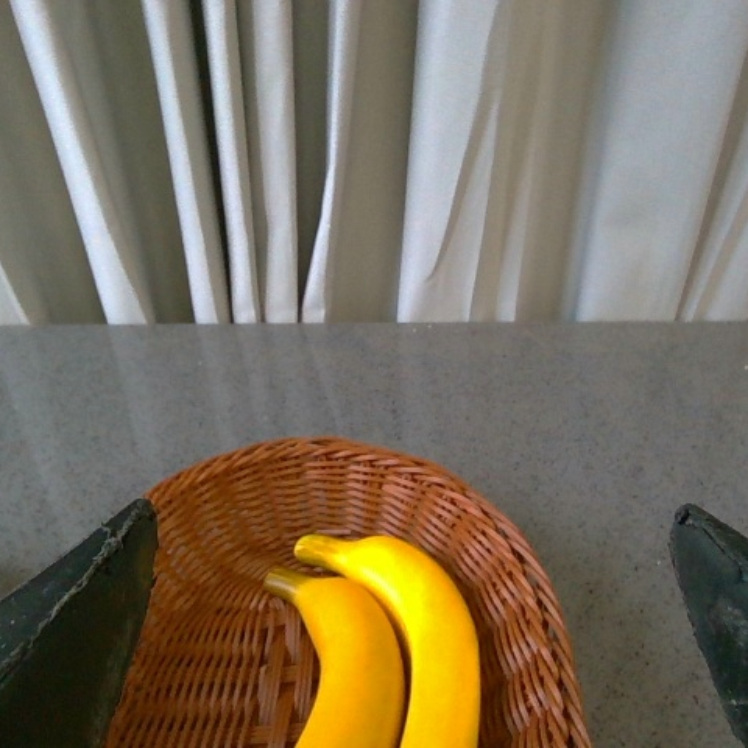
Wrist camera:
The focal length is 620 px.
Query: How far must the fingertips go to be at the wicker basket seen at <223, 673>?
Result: 26.1 centimetres
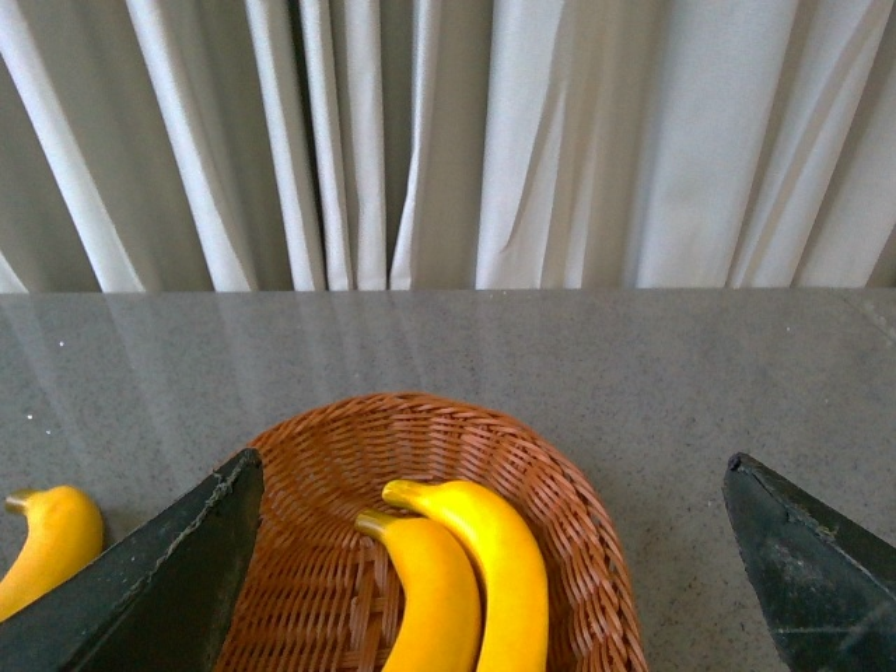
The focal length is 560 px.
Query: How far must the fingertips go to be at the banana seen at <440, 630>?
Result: 19.1 centimetres
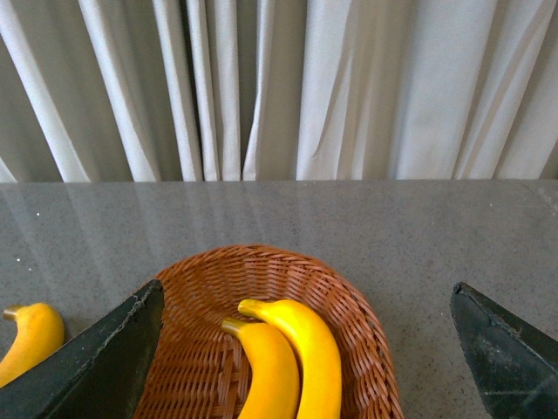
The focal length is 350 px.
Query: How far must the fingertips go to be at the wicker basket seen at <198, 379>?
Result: 26.1 centimetres
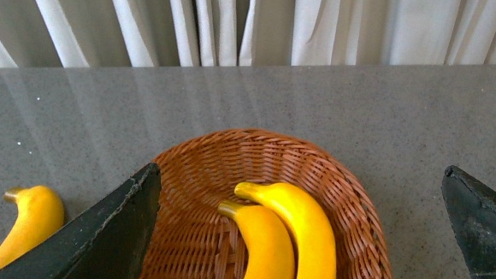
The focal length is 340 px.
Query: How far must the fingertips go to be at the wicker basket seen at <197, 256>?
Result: 26.2 centimetres
